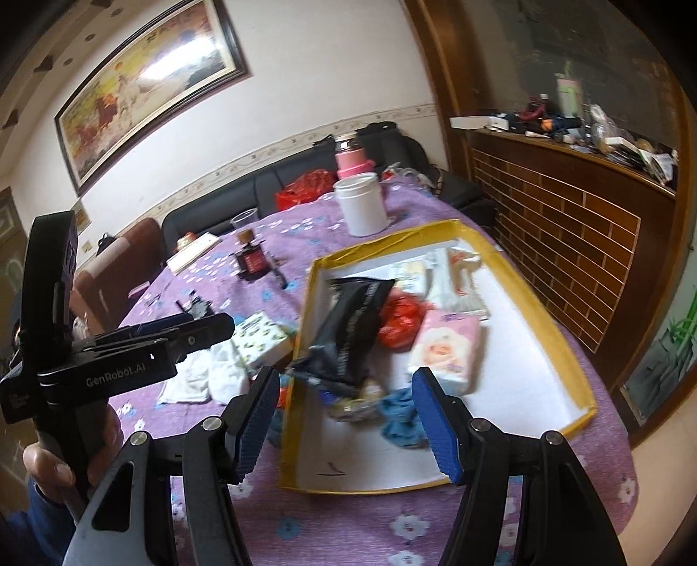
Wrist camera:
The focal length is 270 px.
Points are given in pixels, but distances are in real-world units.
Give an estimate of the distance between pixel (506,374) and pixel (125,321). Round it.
roughly 84 cm
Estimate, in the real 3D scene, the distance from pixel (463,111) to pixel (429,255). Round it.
roughly 130 cm
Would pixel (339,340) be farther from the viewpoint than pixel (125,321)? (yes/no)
no
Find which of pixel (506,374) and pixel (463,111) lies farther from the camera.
pixel (463,111)
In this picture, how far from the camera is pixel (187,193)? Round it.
roughly 165 cm
